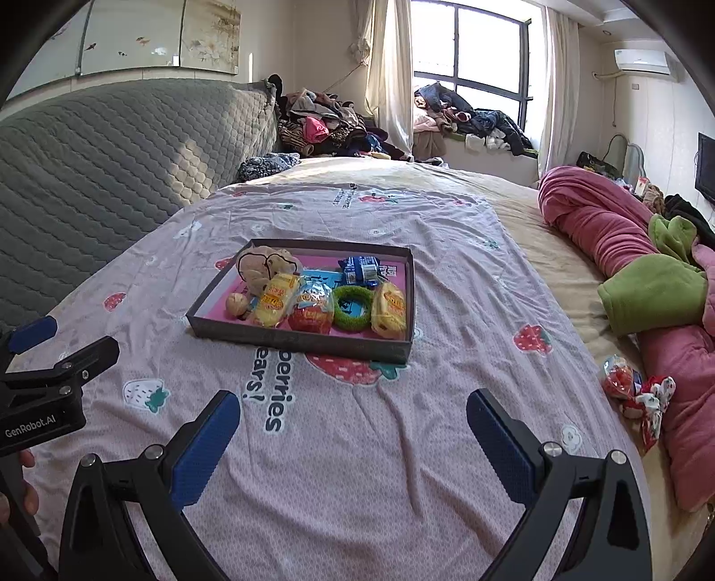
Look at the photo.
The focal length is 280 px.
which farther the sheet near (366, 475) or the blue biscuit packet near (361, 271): blue biscuit packet
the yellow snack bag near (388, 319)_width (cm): 4.2
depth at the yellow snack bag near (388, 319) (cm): 31.6
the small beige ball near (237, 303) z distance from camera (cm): 35.7
